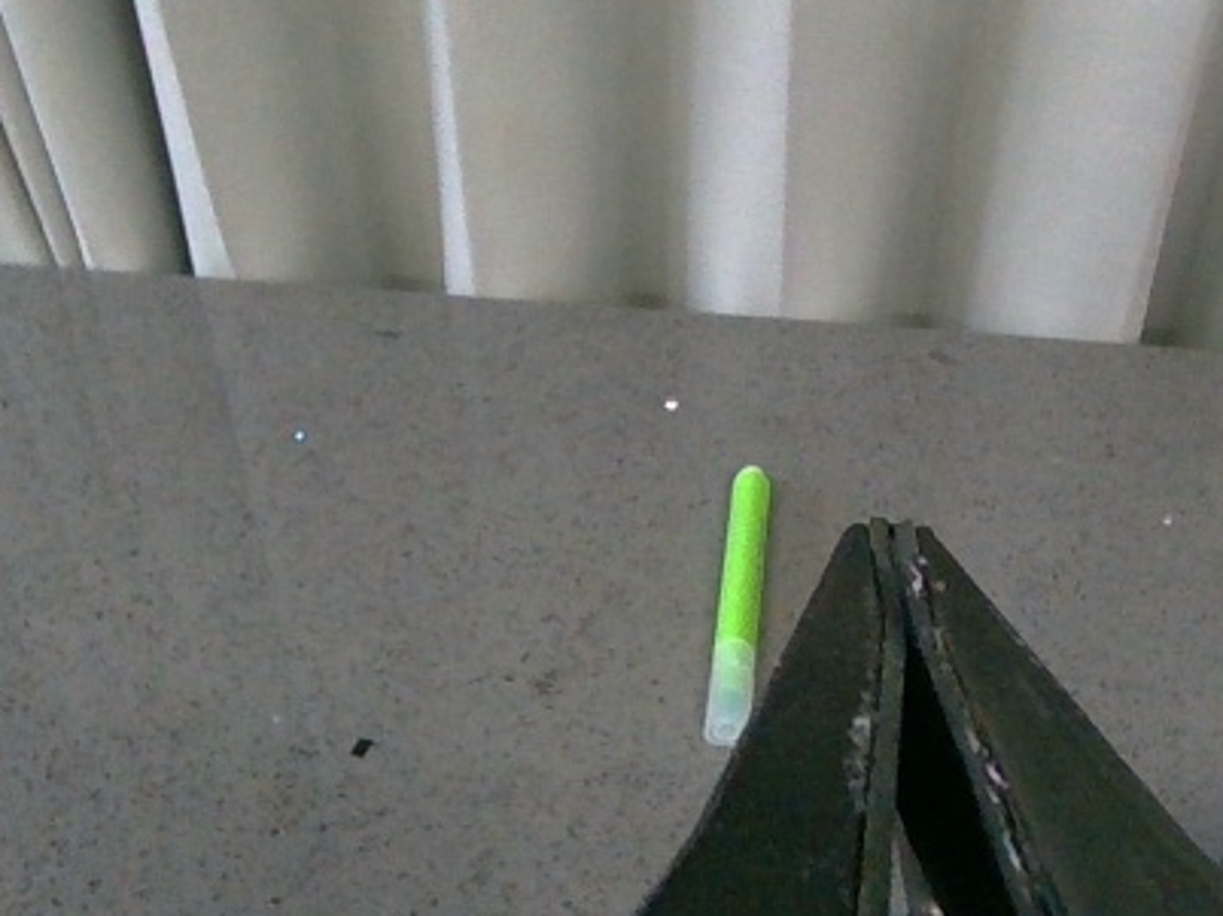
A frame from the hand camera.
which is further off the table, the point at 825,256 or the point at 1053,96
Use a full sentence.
The one that's higher is the point at 1053,96.
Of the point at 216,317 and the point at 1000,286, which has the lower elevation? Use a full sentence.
The one that's lower is the point at 216,317.
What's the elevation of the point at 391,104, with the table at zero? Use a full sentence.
The point at 391,104 is 9.7 centimeters above the table.
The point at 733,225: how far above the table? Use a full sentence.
The point at 733,225 is 5.4 centimeters above the table.
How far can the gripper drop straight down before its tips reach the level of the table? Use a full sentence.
To bring its tips level with the table, the hand must descend 26.9 centimeters.
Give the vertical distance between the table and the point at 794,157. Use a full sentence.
Measured up from the table, the point at 794,157 is at 10.0 centimeters.
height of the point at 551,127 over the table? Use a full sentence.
Measured up from the table, the point at 551,127 is at 10.0 centimeters.
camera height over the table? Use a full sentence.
The lens's height over the table is 33.9 centimeters.
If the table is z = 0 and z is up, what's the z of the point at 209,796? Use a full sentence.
Relative to the table, the height of the point at 209,796 is 0.0 centimeters.
